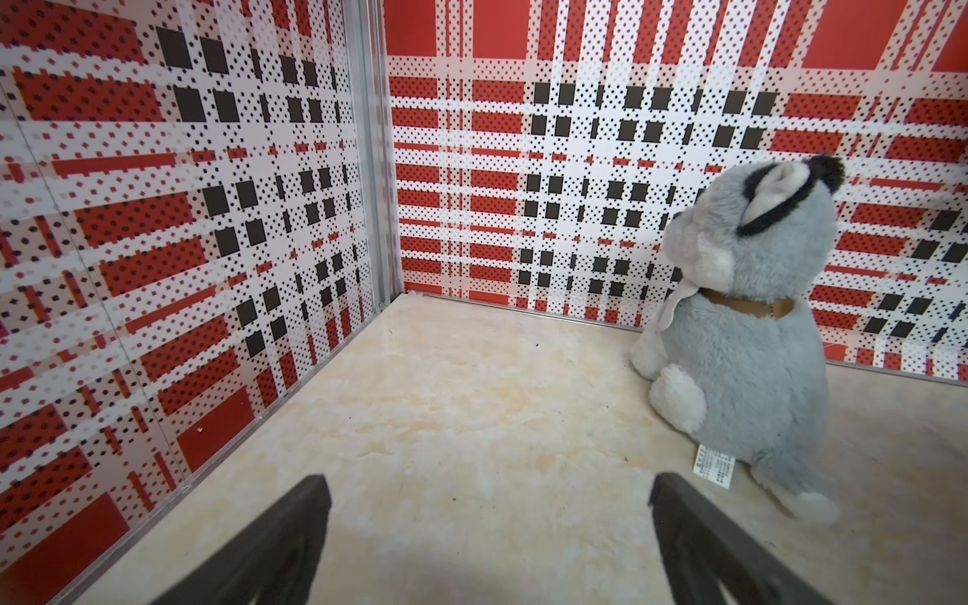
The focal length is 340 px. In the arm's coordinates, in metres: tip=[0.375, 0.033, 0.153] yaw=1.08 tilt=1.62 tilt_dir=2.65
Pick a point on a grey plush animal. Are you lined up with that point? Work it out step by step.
Grey plush animal: pixel (743, 341)
Going straight down, the gripper lands: below the image
Gap right in the image ≈ 0.207 m
Gap up in the image ≈ 0.168 m
Image right, in the arm's axes = (cos(yaw), sin(yaw)) = (cos(1.08), sin(1.08)) = (0.471, 0.882)
Image up, in the arm's axes = (-sin(yaw), cos(yaw)) = (-0.882, 0.471)
Move = gap right × image right + gap up × image up = 0.207 × (0.471, 0.882) + 0.168 × (-0.882, 0.471) = (-0.051, 0.262) m
Goal = tip + move = (0.375, 0.033) + (-0.051, 0.262) = (0.324, 0.295) m
Length of the move = √((-0.051)² + 0.262²) = 0.267 m
Lined up (within 0.02 m)? 0.267 ≥ 0.02, so no
